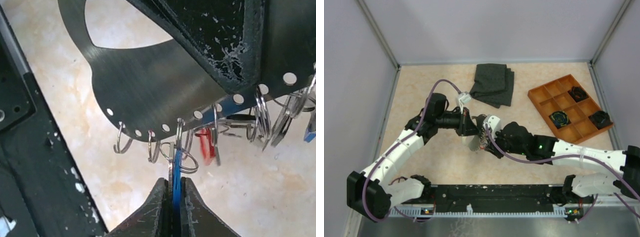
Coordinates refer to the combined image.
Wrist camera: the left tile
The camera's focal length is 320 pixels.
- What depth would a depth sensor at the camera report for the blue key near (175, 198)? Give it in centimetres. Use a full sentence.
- The distance between the lens and the blue key near (175, 198) is 11.4 cm.
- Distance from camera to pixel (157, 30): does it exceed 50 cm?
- no
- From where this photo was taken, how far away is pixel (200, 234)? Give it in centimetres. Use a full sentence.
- Pixel (200, 234) has a depth from the camera of 8.0 cm.
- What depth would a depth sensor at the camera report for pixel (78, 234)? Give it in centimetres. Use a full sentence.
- The depth of pixel (78, 234) is 31.5 cm.
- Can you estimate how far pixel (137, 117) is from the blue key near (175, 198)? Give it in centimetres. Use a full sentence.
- Taking depth into account, the blue key near (175, 198) and pixel (137, 117) are 4.7 cm apart.
